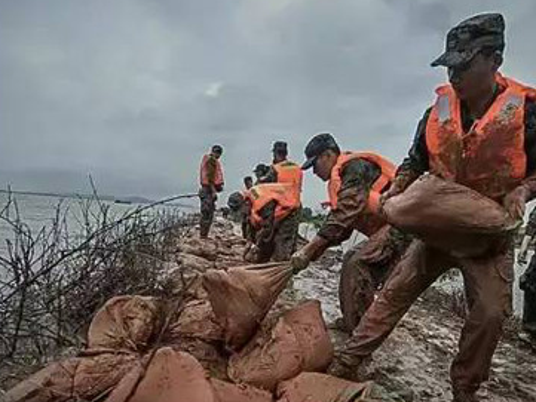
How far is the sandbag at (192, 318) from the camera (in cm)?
251.4
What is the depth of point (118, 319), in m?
2.273
